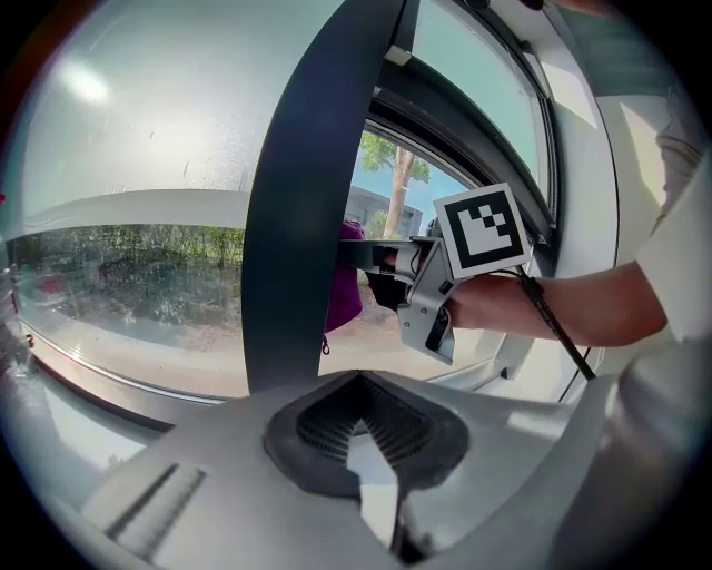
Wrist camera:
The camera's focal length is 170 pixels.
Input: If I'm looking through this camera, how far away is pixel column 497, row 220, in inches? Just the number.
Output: 3.9
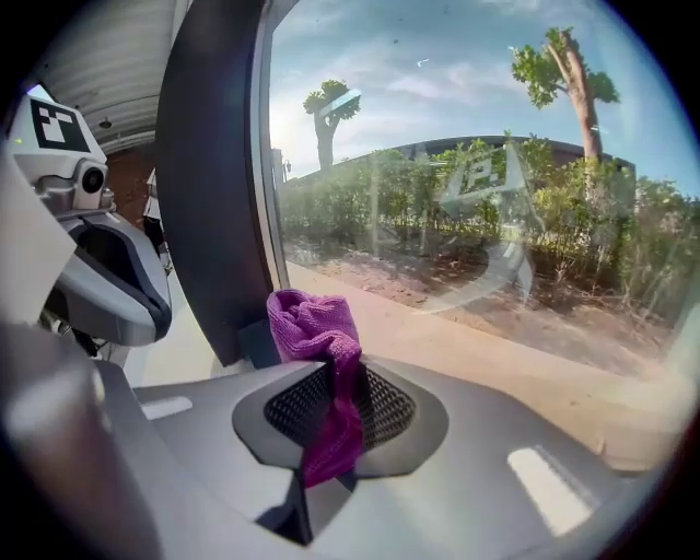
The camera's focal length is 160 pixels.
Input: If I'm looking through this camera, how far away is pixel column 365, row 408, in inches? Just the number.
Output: 3.4
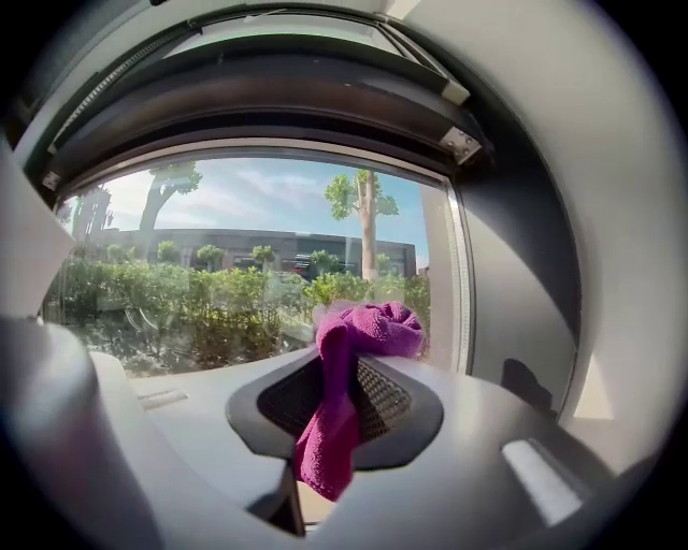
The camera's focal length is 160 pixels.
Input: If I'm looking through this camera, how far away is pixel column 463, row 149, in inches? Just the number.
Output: 6.1
